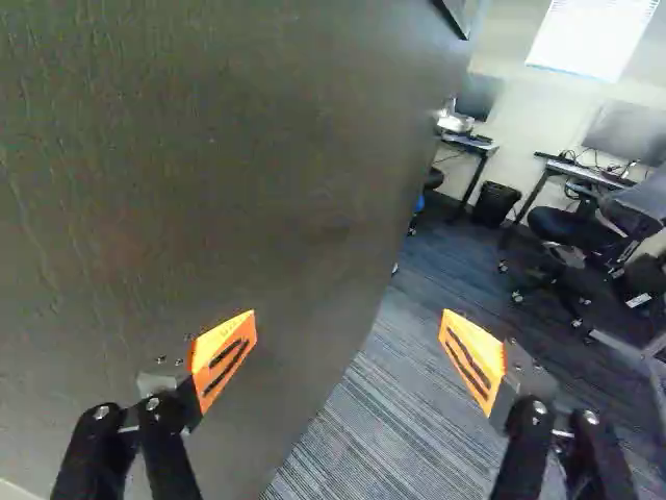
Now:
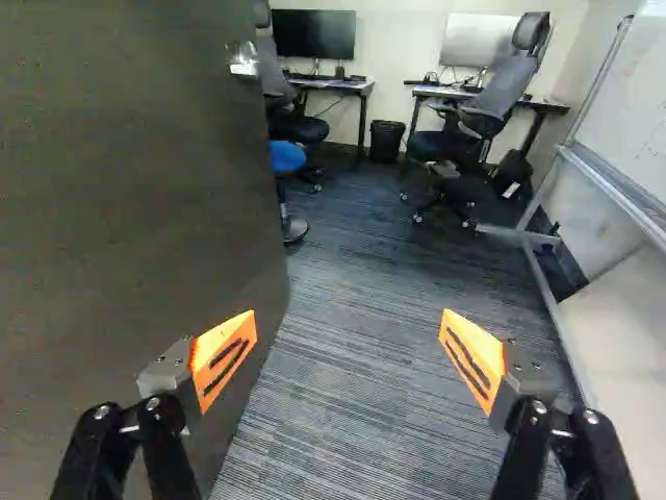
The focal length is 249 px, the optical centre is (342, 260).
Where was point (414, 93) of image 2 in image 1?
[547, 166]
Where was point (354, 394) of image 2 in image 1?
[414, 480]
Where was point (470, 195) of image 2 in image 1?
[583, 290]
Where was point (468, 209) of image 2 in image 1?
[582, 307]
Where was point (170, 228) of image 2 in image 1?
[344, 257]
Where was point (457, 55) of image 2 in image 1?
[605, 141]
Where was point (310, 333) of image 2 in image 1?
[379, 384]
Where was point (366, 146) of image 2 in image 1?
[470, 204]
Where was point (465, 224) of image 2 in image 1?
[576, 323]
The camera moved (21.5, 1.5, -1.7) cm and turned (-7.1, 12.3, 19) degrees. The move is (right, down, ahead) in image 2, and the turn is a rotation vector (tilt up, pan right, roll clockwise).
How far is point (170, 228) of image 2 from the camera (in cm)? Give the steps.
Match in image 1: (344, 257)
Lens distortion: small
With the camera's turn undone = (344, 257) rotated by (7.1, -12.3, -19) degrees = (284, 234)
Parallax in x = 284 − 170 = 114 px
Pixels from centre = 284 − 342 = -58 px
Depth = (focal length × move right − pixels from centre × move ahead) / parallax = (249 × 21.5 − (-58) × (-1.7)) / 114 = (5353.5 − 98.6) / 114 = 5254.9 / 114 = 46.1 cm
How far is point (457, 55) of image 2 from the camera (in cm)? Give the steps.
Match in image 1: (605, 141)
Lens distortion: too large to triangulate
Depth ≈ 213.9 cm
